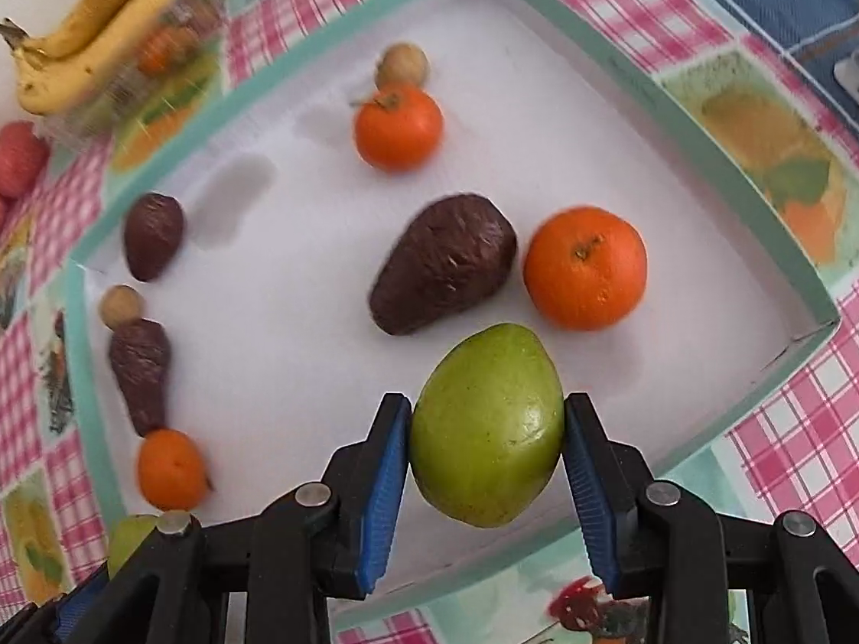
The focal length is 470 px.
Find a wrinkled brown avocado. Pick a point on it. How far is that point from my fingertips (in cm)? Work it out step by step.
Where the fingertips would meet: pixel (485, 416), depth ≈ 12.9 cm
Wrinkled brown avocado: pixel (451, 259), depth ≈ 14.0 cm
Forward = object depth - fingertip depth = 14.0 - 12.9 = 1.1 cm
Right of the fingertips ≈ -1.0 cm
Down from the fingertips ≈ -4.5 cm
Straight-line distance = sqrt(forward^2 + right^2 + down^2) = sqrt(1.1^2 + (-1.0)^2 + (-4.5)^2) = 4.7 cm
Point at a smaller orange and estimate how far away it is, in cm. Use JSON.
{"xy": [170, 469], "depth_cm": 14.4}
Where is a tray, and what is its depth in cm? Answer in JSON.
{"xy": [285, 366], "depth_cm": 17.4}
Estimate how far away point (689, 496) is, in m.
0.073
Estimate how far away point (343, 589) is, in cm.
6.1
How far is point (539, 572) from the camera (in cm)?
13.6
